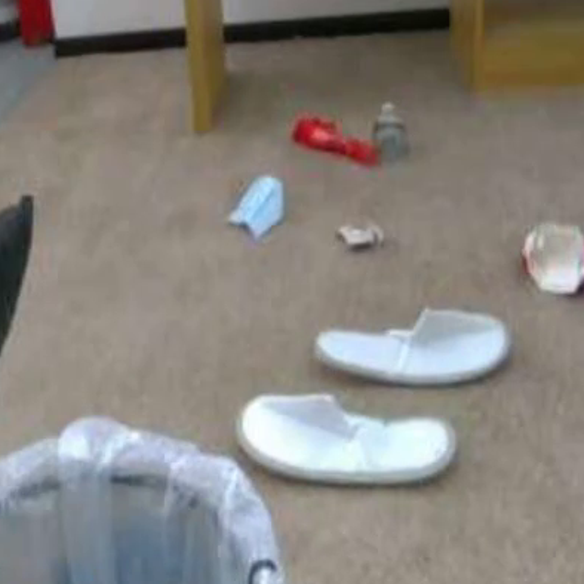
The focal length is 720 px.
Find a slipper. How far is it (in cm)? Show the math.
Position in the image: (307, 439)
Edge pixels: (237, 427), (454, 455)
Apparent span = √((454 - 237)² + (455 - 427)²) = 219 px
Real span ≈ 25.8 cm
Depth = focal length × real span / apparent span = 720 × 25.8 / 219 = 84.8 cm
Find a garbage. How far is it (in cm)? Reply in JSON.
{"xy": [561, 261], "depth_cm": 107.0}
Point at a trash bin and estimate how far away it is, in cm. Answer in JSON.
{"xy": [105, 565], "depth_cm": 49.5}
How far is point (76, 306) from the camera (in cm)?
116.6
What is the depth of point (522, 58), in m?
1.709
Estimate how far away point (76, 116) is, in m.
1.846
